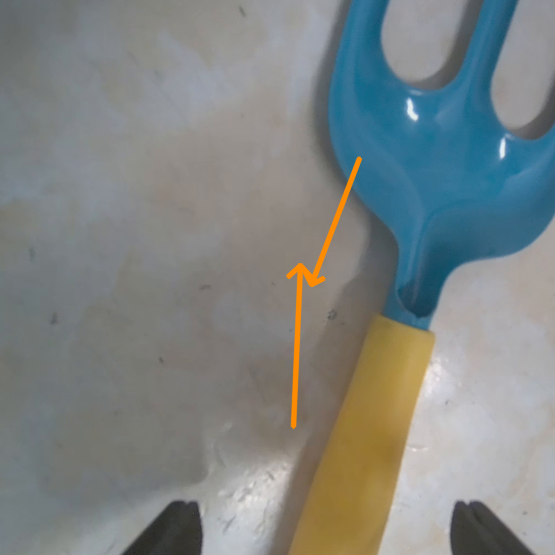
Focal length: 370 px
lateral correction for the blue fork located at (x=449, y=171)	Right.
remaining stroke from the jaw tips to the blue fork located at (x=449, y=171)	34 mm.
